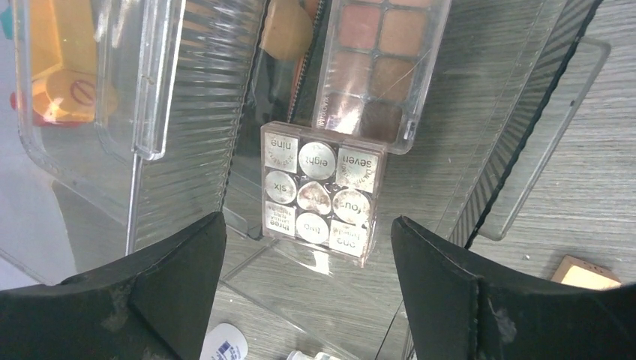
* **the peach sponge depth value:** 7.1 in
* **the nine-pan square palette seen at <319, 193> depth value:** 6.6 in
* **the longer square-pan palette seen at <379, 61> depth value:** 6.2 in
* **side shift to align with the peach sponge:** left 0.4 in
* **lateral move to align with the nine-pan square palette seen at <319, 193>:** right 0.2 in
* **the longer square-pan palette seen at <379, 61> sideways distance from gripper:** right 1.4 in
